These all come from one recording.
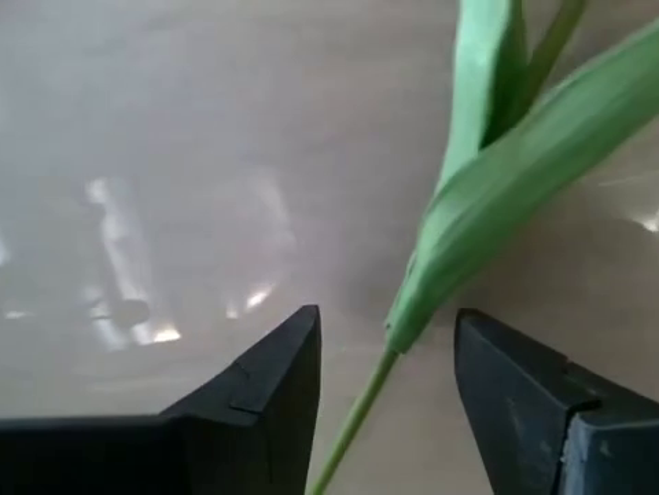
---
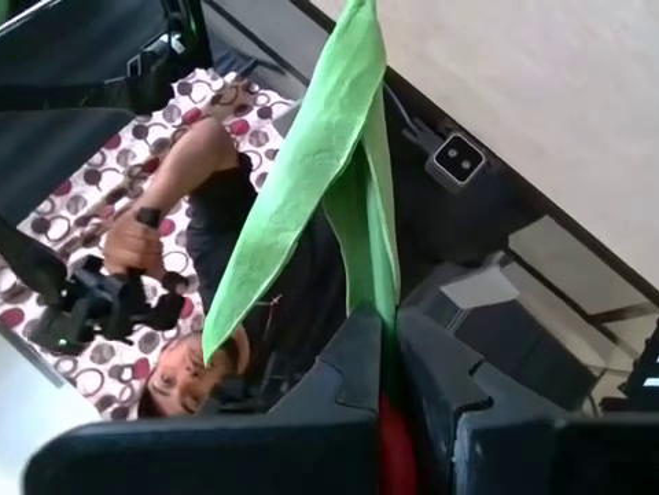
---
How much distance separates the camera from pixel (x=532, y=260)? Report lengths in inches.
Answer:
81.0 inches, roughly.
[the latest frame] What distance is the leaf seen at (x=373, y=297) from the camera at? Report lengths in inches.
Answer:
The depth is 4.2 inches.
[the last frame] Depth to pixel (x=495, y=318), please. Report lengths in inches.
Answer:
90.7 inches.
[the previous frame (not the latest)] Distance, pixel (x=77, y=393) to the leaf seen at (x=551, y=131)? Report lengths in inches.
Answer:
I get 7.1 inches.
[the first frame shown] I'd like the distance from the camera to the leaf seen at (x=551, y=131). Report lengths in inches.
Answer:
Close to 3.0 inches.
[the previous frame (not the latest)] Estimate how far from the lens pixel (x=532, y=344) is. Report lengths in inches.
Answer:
Approximately 3.1 inches.
